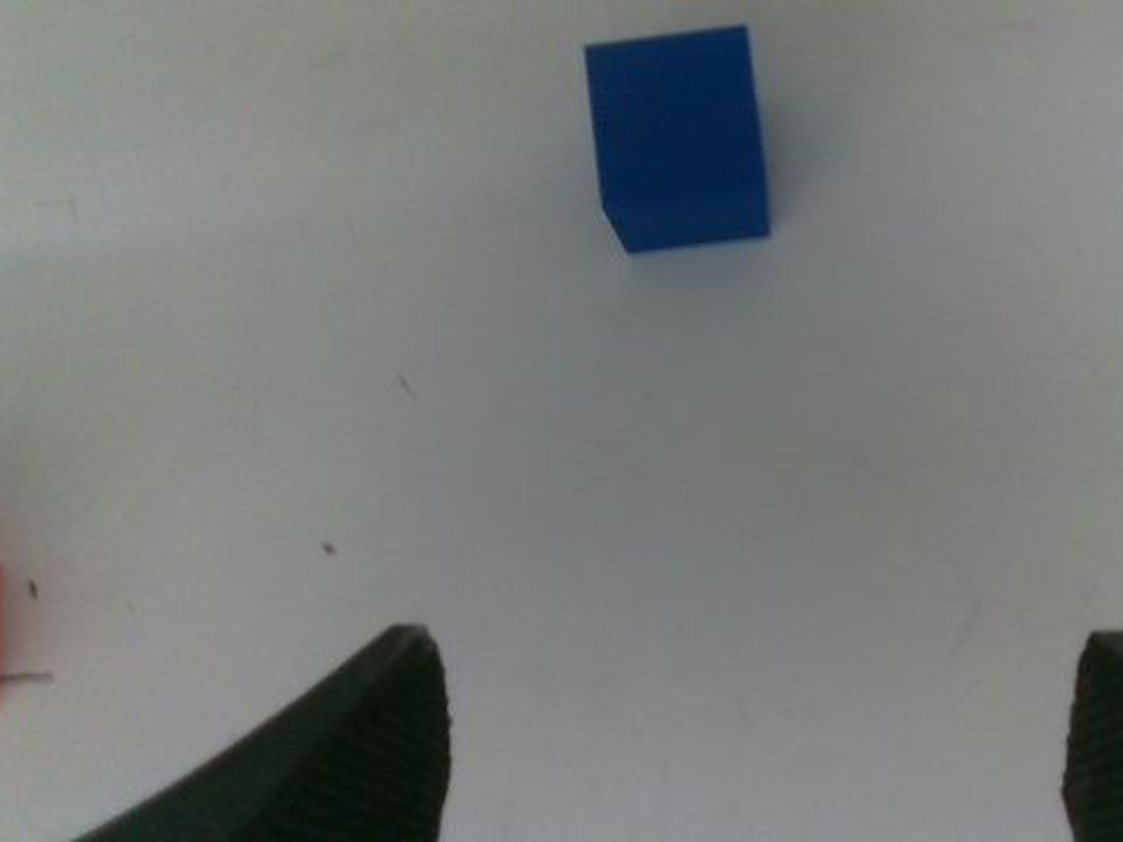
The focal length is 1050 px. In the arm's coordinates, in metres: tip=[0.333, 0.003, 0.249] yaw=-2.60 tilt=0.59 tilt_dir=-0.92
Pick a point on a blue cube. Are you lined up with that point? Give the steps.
Blue cube: pixel (684, 188)
Where the gripper would land: (771, 691)
Offset right in the picture ~ -0.022 m
Offset up in the picture ~ 0.143 m
Picture right, in the arm's axes = (cos(yaw), sin(yaw)) = (cos(-2.60), sin(-2.60)) = (-0.857, -0.516)
Picture up, in the arm's axes = (-sin(yaw), cos(yaw)) = (0.516, -0.857)
Move = offset right * picture right + offset up * picture up = -0.022 * (-0.857, -0.516) + 0.143 * (0.516, -0.857) = (0.093, -0.111) m
New position = tip + move = (0.333, 0.003) + (0.093, -0.111) = (0.426, -0.108) m
Length of the move = sqrt(0.093**2 + (-0.111)**2) = 0.145 m
Lined up (within 0.02 m)? 0.145 >= 0.02, so no
